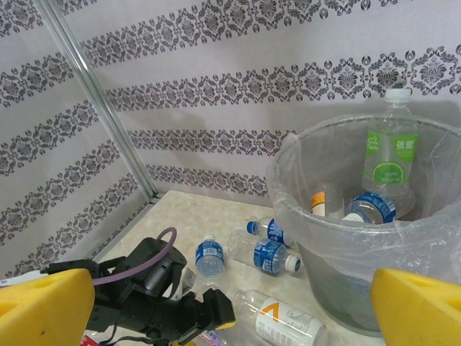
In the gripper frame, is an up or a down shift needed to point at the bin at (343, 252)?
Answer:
Go down.
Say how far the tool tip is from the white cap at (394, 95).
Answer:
Estimated at 41.2 centimeters.
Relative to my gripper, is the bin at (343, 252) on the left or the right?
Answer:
Easy: right.
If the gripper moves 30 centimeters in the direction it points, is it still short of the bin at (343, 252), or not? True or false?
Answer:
false
